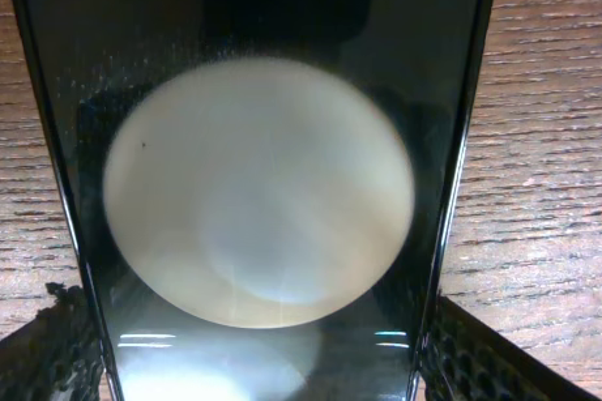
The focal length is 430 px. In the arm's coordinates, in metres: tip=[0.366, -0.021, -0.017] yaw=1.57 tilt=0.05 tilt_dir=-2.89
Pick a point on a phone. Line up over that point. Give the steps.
Phone: pixel (351, 8)
Going straight down, the gripper lands at: (265, 316)
Offset right in the image ≈ 0.013 m
Offset up in the image ≈ 0.066 m
Image right, in the arm's axes = (cos(yaw), sin(yaw)) = (cos(1.57), sin(1.57)) = (0.001, 1.000)
Image up, in the arm's axes = (-sin(yaw), cos(yaw)) = (-1.000, 0.001)
Move = offset right × image right + offset up × image up = 0.013 × (0.001, 1.000) + 0.066 × (-1.000, 0.001) = (-0.066, 0.013) m
Goal = tip + move = (0.366, -0.021) + (-0.066, 0.013) = (0.300, -0.008) m
Distance to move = √((-0.066)² + 0.013²) = 0.067 m
Lined up already (within 0.02 m)? 0.067 ≥ 0.02, so no
